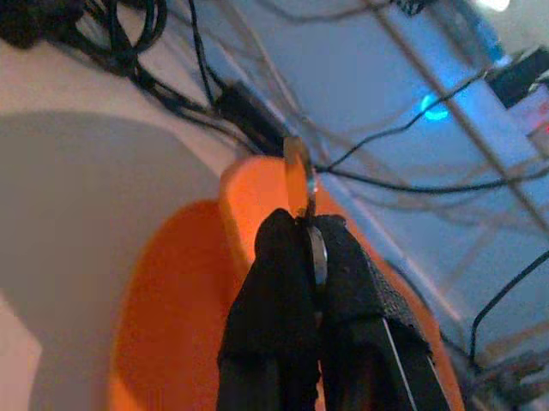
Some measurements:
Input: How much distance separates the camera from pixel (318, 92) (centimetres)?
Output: 44.0 centimetres
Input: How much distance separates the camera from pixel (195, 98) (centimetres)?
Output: 37.1 centimetres
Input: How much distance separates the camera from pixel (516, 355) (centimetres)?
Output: 49.6 centimetres
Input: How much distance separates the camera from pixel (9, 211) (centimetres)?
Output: 14.2 centimetres
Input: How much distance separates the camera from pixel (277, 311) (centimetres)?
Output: 6.1 centimetres
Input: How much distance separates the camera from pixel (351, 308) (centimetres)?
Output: 6.2 centimetres
